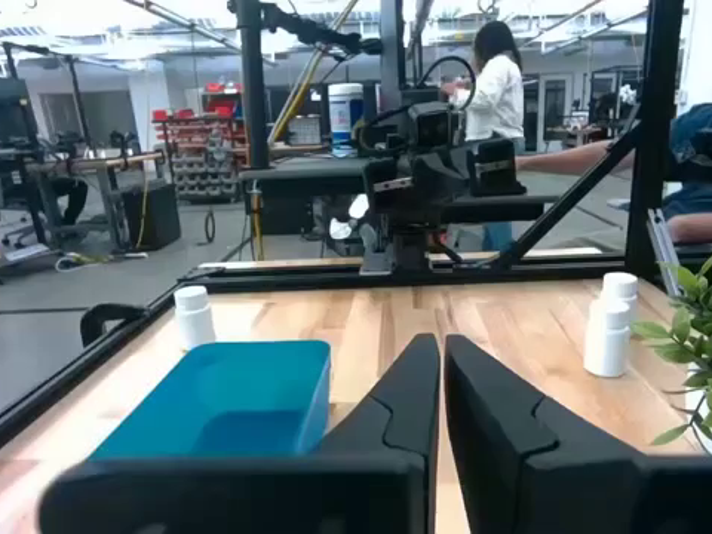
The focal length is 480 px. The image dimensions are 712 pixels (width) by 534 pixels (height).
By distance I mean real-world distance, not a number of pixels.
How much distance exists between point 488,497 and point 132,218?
4.202 m

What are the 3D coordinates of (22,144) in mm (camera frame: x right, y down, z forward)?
(-2523, -932, 3868)

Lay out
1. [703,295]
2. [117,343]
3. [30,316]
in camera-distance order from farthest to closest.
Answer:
[30,316]
[117,343]
[703,295]

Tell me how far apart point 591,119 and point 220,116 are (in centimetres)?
321.8

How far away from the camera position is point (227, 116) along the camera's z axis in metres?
4.350

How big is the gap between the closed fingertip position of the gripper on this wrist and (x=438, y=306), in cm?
59.1

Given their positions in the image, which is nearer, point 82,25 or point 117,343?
point 117,343

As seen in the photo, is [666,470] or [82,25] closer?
[666,470]

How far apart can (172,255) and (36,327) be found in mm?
1107

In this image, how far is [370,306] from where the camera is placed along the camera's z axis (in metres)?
0.710

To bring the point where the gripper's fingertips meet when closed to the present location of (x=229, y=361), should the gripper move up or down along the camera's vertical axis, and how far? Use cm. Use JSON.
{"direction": "down", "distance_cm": 6.7}

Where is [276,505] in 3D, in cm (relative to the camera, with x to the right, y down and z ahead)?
(-0.6, 1.8, 3.6)

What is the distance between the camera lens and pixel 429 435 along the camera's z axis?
0.062m

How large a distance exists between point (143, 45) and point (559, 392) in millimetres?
4947

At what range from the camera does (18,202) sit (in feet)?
12.762

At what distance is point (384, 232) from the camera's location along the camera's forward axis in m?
0.755

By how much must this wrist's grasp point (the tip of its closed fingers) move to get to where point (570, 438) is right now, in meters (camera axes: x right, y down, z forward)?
(0.008, 0.002, -0.049)

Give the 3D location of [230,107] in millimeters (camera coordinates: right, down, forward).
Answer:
(-1123, -1445, 4468)

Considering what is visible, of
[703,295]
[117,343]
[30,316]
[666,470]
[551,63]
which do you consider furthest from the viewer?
[551,63]

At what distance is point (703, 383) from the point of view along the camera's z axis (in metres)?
0.311

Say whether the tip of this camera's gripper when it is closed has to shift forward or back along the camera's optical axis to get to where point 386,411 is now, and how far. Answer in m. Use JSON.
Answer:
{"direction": "back", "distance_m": 0.039}

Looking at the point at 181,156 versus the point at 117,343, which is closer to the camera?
the point at 117,343

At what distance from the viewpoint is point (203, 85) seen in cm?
451.5

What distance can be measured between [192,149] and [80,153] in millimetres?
860

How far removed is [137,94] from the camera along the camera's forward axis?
15.008 ft

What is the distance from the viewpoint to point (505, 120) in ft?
7.192

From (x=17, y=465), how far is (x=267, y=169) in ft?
2.687
